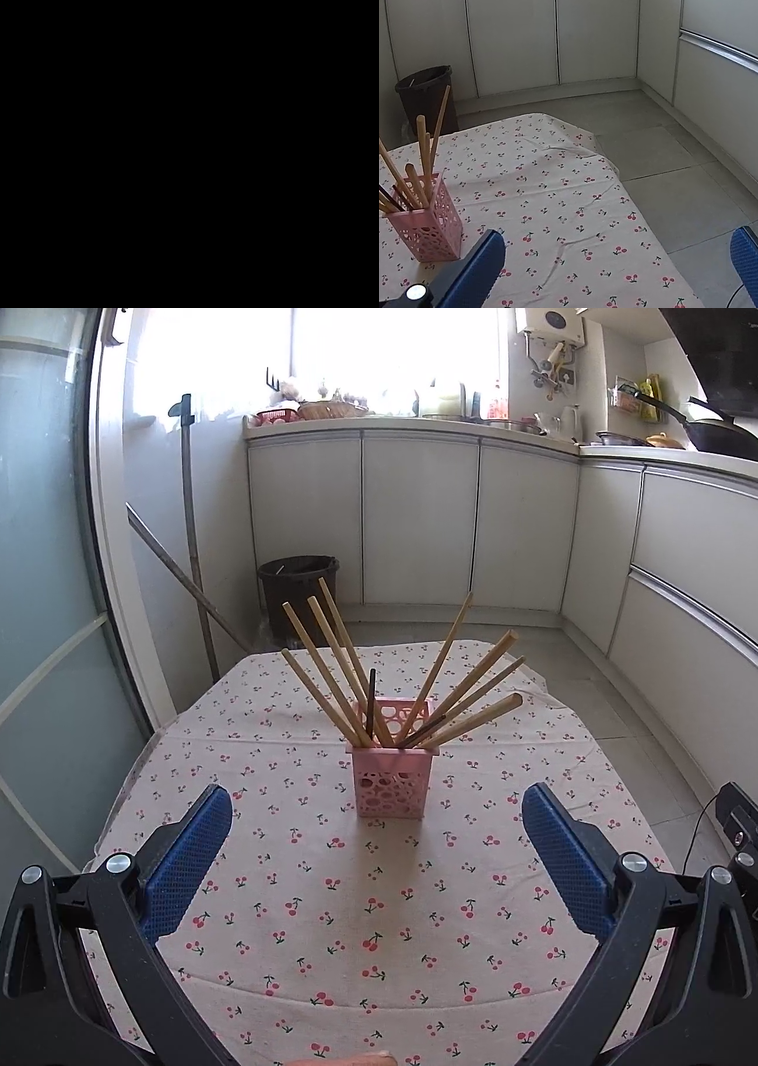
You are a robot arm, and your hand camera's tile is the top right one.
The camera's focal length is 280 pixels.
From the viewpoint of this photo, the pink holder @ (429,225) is 30.8 centimetres away.
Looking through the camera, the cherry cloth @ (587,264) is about 33.3 centimetres away.
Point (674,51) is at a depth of 98.6 centimetres.
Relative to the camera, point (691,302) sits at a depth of 26.5 centimetres.
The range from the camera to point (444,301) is 6.9 centimetres.
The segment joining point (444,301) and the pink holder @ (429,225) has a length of 27.8 centimetres.
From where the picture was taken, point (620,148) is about 102.2 centimetres away.
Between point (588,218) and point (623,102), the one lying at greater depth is point (623,102).
